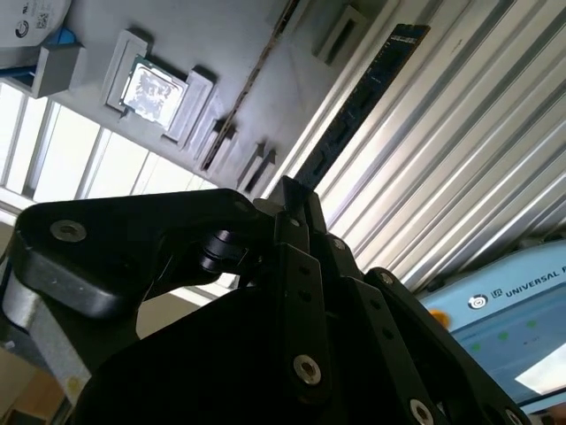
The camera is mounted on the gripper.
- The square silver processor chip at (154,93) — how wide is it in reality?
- Maybe 1.4 inches.
